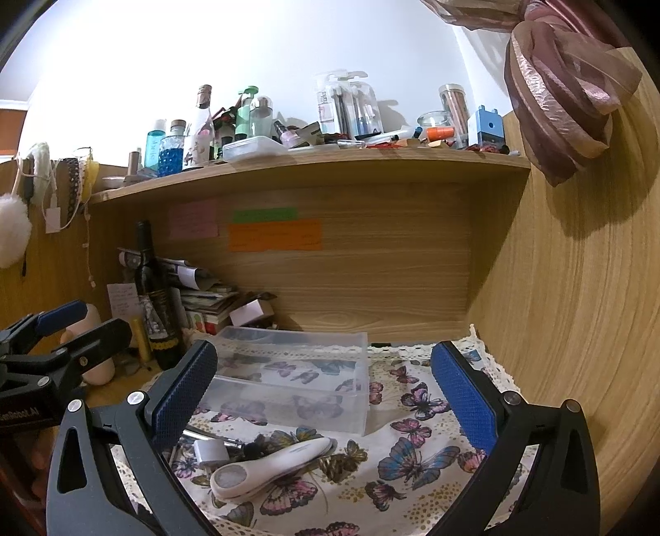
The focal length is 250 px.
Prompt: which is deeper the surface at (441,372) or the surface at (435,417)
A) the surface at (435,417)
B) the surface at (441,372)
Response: A

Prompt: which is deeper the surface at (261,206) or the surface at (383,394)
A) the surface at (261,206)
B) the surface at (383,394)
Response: A

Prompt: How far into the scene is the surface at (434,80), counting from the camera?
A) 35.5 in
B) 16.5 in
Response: B

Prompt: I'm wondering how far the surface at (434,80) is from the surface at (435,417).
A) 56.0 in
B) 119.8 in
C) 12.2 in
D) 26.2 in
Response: D

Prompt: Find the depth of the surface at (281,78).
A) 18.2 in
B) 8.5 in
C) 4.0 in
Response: A

